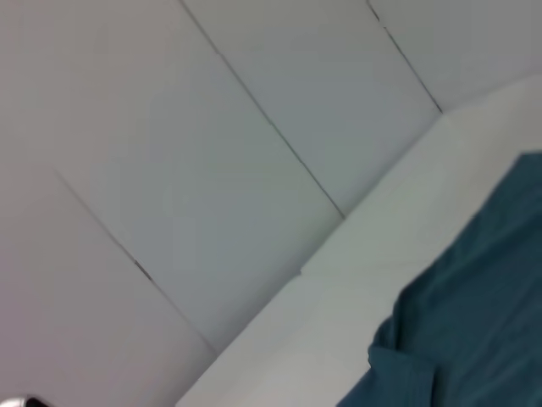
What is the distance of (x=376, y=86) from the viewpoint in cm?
119.4

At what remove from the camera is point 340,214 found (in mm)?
1118

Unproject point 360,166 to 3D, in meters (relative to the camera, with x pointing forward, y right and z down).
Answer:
(1.154, 0.190, -0.088)

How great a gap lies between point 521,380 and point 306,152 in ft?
2.46

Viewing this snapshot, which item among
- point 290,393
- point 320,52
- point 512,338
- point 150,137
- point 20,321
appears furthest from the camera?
point 320,52

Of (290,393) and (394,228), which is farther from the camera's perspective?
(394,228)

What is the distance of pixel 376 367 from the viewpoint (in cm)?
50.6

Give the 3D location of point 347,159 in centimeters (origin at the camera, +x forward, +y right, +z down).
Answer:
(114.0, 16.0, -10.2)

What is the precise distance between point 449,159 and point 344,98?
29.2 centimetres

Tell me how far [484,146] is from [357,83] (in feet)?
1.19

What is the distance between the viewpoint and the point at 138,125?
37.39 inches

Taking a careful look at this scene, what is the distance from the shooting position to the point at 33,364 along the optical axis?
81.9cm

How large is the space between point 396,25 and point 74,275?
0.88 metres

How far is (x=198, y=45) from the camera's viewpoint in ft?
3.30

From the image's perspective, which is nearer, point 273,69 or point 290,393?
point 290,393

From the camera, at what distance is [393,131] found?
120.6 cm

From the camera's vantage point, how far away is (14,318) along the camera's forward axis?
0.81 metres

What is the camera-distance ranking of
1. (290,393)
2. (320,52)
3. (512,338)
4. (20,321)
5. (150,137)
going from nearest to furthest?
(512,338) → (290,393) → (20,321) → (150,137) → (320,52)

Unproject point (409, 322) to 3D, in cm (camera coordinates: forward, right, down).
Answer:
(57.6, 14.9, 13.1)

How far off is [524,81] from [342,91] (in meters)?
0.37

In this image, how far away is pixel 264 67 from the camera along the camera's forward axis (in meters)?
1.07

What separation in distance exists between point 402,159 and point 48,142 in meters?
0.74

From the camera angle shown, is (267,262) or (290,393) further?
(267,262)
